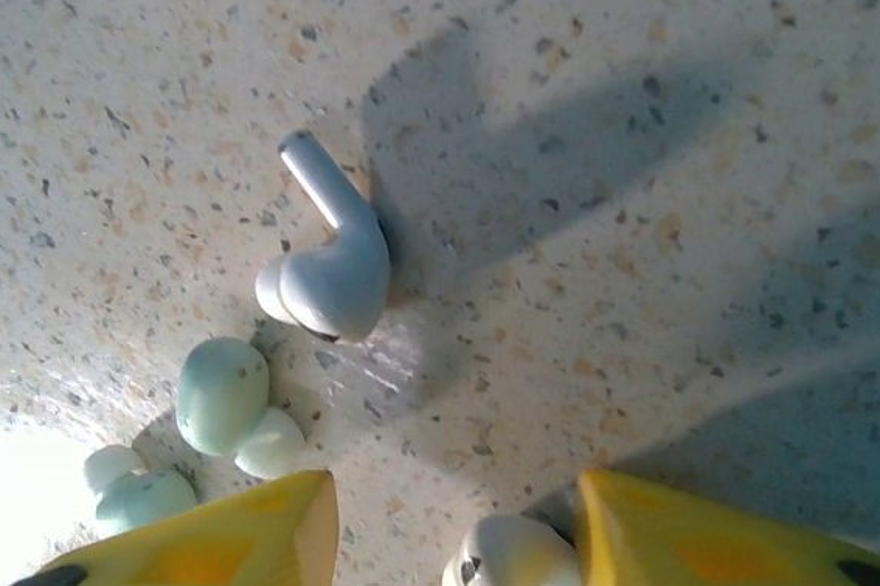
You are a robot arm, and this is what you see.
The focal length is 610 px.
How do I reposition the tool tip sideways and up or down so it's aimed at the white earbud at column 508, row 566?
right by 0.8 cm; down by 0.6 cm
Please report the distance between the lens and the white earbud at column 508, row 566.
9.0 cm
